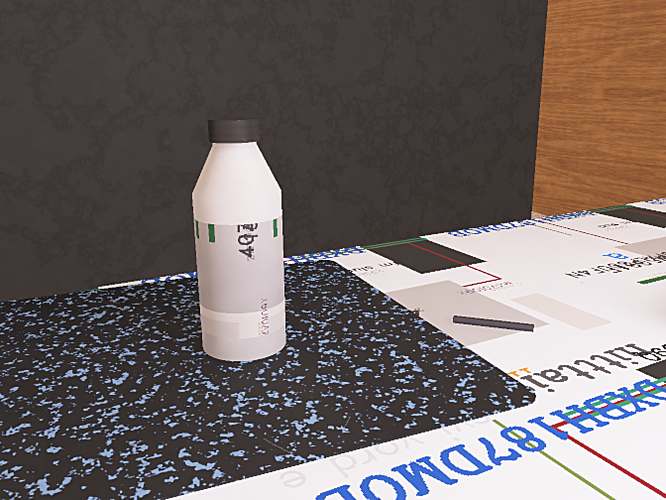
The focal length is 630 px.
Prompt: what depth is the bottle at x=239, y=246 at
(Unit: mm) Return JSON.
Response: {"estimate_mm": 369}

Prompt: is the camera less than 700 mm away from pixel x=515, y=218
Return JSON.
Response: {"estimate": false}

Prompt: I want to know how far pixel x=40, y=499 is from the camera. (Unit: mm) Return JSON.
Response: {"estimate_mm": 264}

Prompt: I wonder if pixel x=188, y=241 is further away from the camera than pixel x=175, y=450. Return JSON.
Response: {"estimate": true}

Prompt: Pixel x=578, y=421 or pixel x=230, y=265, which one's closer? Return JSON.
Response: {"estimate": "pixel x=578, y=421"}

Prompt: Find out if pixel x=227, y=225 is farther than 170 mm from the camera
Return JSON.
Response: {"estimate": true}

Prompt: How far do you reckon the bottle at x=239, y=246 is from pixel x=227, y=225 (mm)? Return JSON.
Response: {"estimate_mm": 14}

